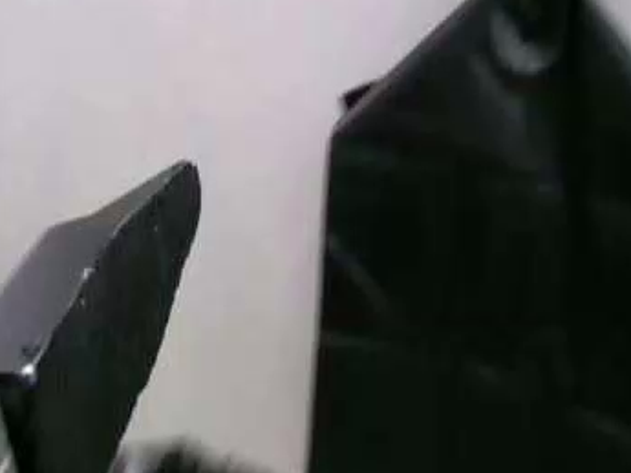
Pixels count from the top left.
how far away is the spot at x=586, y=103 from the camera in this shot
No need to be exact. Reply in plain English. Answer: 40 cm or so.
Is the spot at x=370, y=296 less than 65 cm out from the lens? Yes or no? Answer: Yes
Less than 16 cm between the lens and the spot at x=609, y=137? Yes or no? Answer: No
How far does the camera sit from the spot at x=507, y=66? No need to be exact. Reply in plain English. Answer: 43 cm or so.
Give the depth of the spot at x=320, y=90 relative to the camera. No need to be exact. Reply in plain English. Answer: Close to 56 cm.
